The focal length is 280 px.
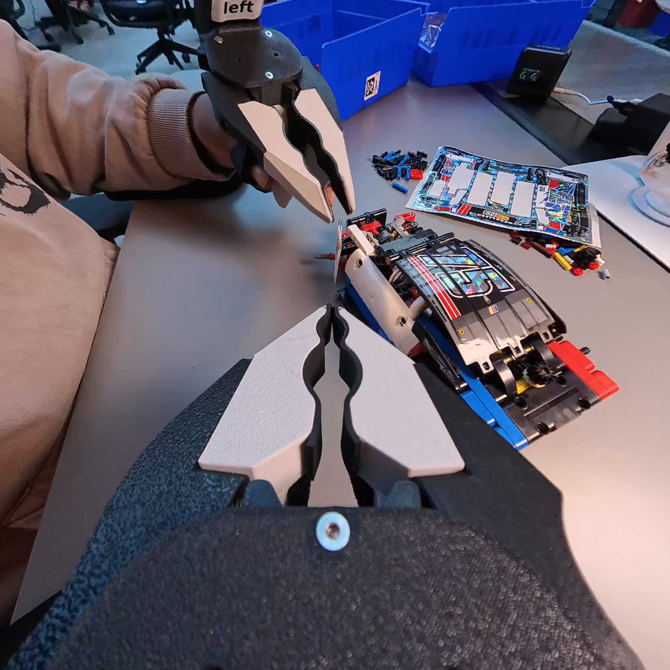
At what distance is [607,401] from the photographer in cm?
21.2

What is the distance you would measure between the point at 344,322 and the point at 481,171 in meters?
0.387

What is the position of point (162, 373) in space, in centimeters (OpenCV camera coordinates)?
(-13.9, 3.1, 22.6)

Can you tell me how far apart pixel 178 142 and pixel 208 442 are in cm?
32.8

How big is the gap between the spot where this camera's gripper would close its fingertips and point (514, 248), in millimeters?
256

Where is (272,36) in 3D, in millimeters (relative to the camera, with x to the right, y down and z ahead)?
(-49, -231, 218)

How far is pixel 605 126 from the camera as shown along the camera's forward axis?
1.359ft

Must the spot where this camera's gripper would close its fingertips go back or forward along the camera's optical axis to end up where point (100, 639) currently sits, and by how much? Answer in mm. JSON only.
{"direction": "back", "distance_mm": 114}

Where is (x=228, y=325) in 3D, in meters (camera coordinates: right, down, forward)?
(-0.095, -0.009, 0.252)

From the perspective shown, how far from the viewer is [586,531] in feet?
0.554

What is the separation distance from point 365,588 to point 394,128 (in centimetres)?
55.7

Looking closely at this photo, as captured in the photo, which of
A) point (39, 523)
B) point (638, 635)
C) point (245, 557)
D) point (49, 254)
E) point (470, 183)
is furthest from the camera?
point (470, 183)

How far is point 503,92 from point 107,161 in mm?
658

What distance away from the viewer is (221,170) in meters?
0.308

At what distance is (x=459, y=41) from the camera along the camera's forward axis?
1.581 ft

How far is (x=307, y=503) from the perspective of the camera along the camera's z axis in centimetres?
17.8

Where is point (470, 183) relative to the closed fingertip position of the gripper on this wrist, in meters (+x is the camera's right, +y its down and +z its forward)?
(0.172, -0.179, 0.205)

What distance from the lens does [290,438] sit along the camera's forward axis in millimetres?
70

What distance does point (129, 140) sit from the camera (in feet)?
0.933

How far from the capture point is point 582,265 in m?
0.281

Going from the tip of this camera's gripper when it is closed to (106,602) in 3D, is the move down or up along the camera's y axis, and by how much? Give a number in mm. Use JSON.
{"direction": "down", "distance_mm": 54}

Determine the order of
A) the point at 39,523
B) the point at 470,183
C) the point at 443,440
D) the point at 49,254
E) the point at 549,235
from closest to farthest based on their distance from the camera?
the point at 443,440
the point at 39,523
the point at 49,254
the point at 549,235
the point at 470,183

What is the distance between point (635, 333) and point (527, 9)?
588mm

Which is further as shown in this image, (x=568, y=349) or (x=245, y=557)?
(x=568, y=349)

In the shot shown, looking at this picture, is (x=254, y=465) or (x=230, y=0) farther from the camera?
(x=230, y=0)

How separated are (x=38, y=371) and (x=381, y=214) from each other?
0.994ft
